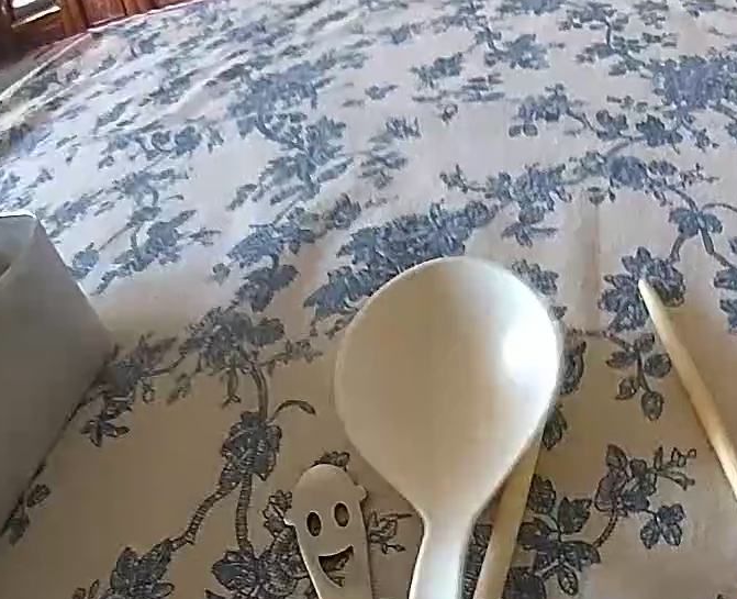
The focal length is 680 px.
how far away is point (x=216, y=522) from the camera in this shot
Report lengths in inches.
It's roughly 6 inches from the lens.

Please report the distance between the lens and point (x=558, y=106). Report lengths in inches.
Its depth is about 11 inches.

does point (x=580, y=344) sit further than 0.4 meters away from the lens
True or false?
False

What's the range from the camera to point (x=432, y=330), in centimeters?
I'd say 17 centimeters.

